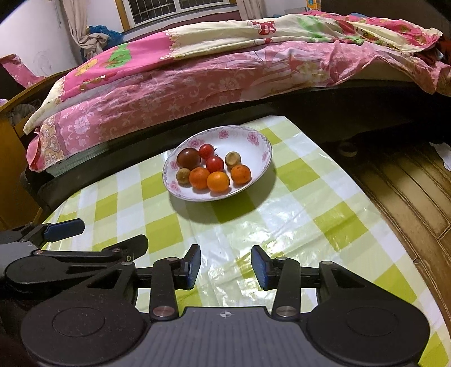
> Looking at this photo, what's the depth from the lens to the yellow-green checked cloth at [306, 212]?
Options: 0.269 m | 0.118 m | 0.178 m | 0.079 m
0.269 m
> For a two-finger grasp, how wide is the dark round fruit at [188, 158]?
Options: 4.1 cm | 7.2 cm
4.1 cm
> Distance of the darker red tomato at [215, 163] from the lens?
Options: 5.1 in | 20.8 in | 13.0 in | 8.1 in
13.0 in
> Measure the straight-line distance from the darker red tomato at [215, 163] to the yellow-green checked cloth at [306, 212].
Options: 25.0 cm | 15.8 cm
15.8 cm
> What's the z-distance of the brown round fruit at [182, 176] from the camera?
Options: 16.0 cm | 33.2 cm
33.2 cm
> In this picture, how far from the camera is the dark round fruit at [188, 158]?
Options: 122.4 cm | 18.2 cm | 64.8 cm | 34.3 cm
34.3 cm
